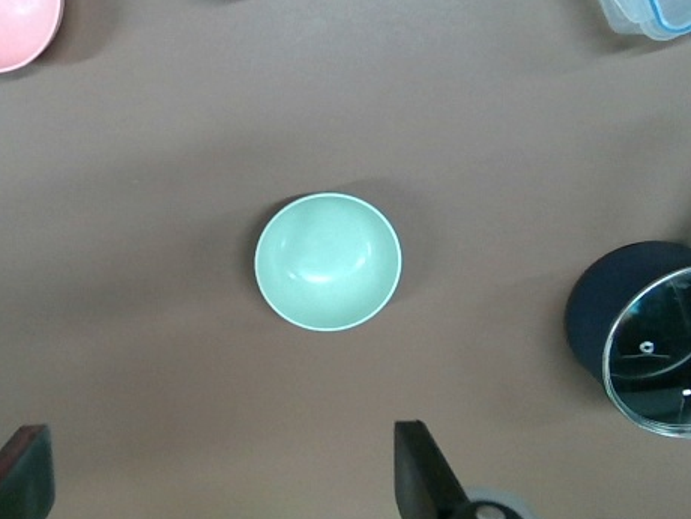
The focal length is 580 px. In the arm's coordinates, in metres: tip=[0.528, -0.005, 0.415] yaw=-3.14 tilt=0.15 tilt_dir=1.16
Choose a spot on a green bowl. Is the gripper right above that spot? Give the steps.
Green bowl: pixel (328, 251)
Where the gripper would land: (275, 169)
Gap right in the image ≈ 0.053 m
Gap up in the image ≈ -0.083 m
Image right, in the arm's axes = (cos(yaw), sin(yaw)) = (cos(-3.14), sin(-3.14)) = (-1.000, -0.002)
Image up, in the arm's axes = (-sin(yaw), cos(yaw)) = (0.002, -1.000)
Move = gap right * image right + gap up * image up = 0.053 * (-1.000, -0.002) + (-0.083) * (0.002, -1.000) = (-0.053, 0.083) m
Goal = tip + move = (0.528, -0.005) + (-0.053, 0.083) = (0.475, 0.078) m
Distance to move = sqrt((-0.053)^2 + 0.083^2) = 0.098 m
Lined up (within 0.02 m)? 0.098 >= 0.02, so no
